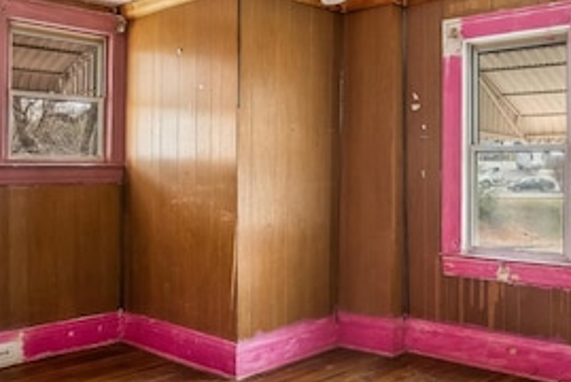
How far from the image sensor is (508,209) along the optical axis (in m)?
4.14

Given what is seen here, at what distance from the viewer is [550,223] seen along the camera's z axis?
3899 mm

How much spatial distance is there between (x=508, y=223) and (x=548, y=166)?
49 cm

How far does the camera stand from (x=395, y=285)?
4538 mm

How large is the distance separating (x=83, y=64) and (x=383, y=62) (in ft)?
7.60

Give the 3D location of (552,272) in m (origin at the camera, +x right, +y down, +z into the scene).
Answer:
(1.66, 0.51, 3.74)

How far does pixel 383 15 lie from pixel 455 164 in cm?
124

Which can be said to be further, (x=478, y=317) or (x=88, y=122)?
(x=88, y=122)

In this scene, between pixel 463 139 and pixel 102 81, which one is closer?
pixel 463 139

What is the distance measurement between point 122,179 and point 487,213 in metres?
2.85

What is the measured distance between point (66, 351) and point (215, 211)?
63.2 inches

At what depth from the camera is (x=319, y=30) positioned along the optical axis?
185 inches

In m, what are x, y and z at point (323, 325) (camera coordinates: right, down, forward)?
(0.31, 0.98, 4.73)

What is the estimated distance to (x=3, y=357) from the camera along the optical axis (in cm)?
468

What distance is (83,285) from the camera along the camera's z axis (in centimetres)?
509

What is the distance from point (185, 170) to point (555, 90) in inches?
102

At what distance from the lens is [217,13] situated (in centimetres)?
435

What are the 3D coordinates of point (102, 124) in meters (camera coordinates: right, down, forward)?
(-1.37, -0.53, 5.22)

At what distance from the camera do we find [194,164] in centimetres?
457

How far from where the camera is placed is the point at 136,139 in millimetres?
5136
